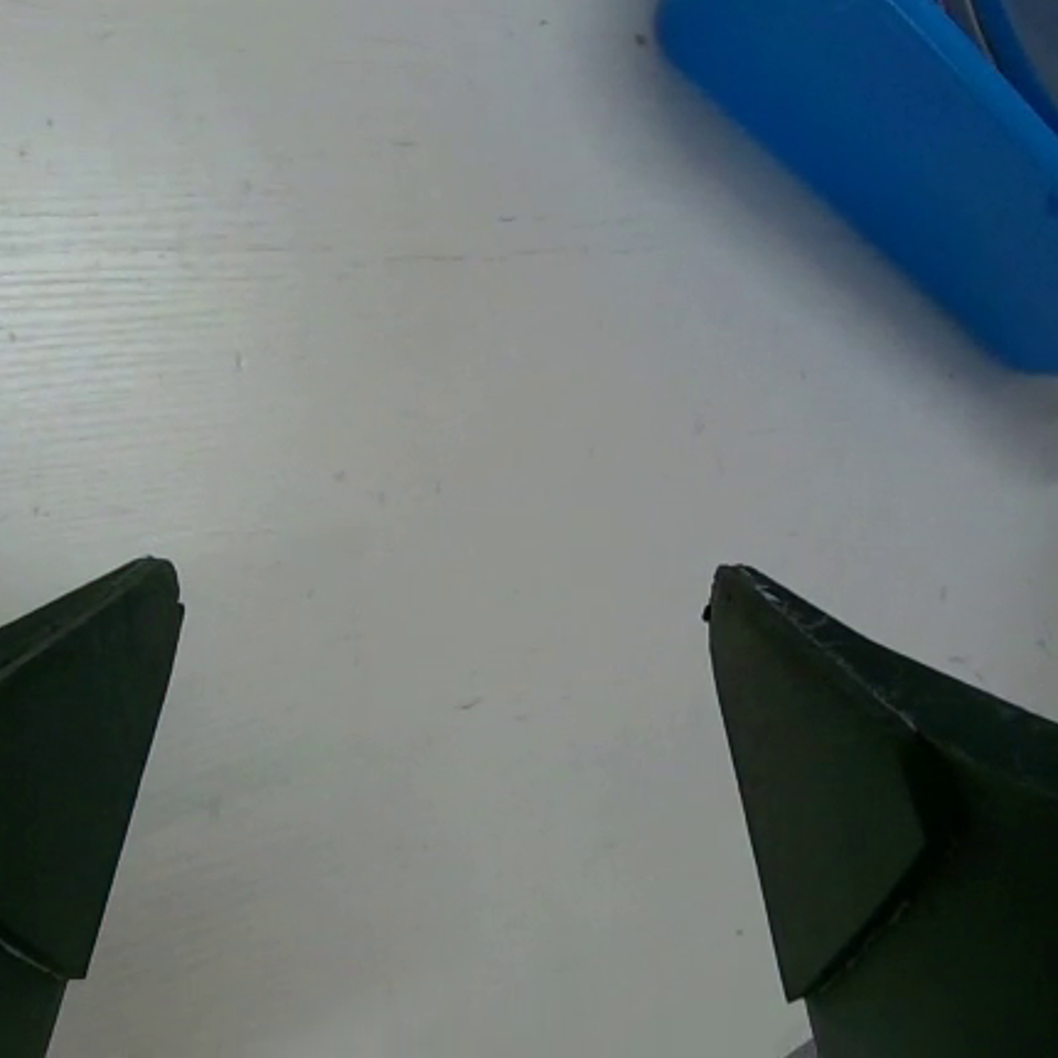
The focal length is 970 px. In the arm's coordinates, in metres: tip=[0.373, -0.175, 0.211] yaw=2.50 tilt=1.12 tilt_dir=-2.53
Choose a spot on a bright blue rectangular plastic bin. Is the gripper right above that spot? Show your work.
Bright blue rectangular plastic bin: at (795, 23)
Spot straight below the gripper: (136, 600)
Error right in the image ≈ 0.227 m
Error up in the image ≈ 0.234 m
Image right, in the arm's axes = (cos(yaw), sin(yaw)) = (cos(2.50), sin(2.50)) = (-0.801, 0.598)
Image up, in the arm's axes = (-sin(yaw), cos(yaw)) = (-0.598, -0.801)
Move = error right × image right + error up × image up = 0.227 × (-0.801, 0.598) + 0.234 × (-0.598, -0.801) = (-0.322, -0.052) m
Goal = tip + move = (0.373, -0.175) + (-0.322, -0.052) = (0.051, -0.227) m
Distance to move = √((-0.322)² + (-0.052)²) = 0.326 m
Lined up (within 0.02 m)? 0.326 ≥ 0.02, so no
